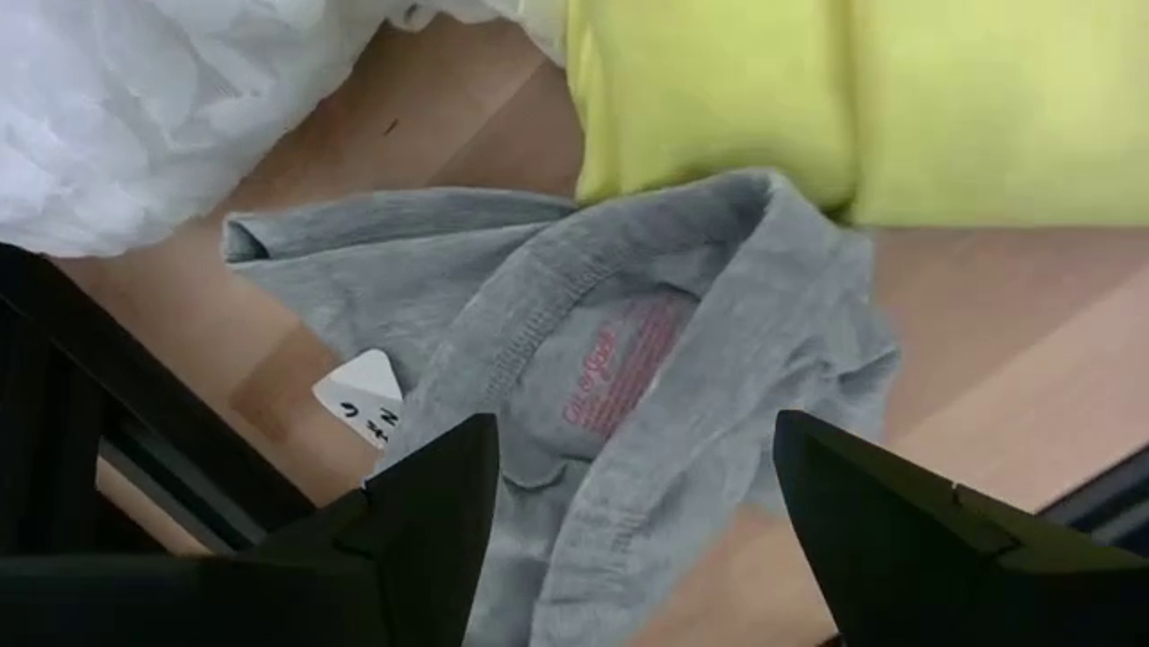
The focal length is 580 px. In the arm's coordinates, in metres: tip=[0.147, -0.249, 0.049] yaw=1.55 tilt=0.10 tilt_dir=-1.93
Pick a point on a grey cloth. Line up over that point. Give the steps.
Grey cloth: pixel (627, 342)
Going straight down, the gripper lands at: (634, 361)
Gap right in the picture ≈ -0.002 m
Gap up in the picture ≈ 0.005 m
Picture right, in the arm's axes = (cos(yaw), sin(yaw)) = (cos(1.55), sin(1.55)) = (0.021, 1.000)
Picture up, in the arm's axes = (-sin(yaw), cos(yaw)) = (-1.000, 0.021)
Move = gap right × picture right + gap up × picture up = -0.002 × (0.021, 1.000) + 0.005 × (-1.000, 0.021) = (-0.005, -0.002) m
Goal = tip + move = (0.147, -0.249) + (-0.005, -0.002) = (0.142, -0.251) m
Length of the move = √((-0.005)² + (-0.002)²) = 0.005 m
Already lined up (within 0.02 m)? 0.005 < 0.02, so yes
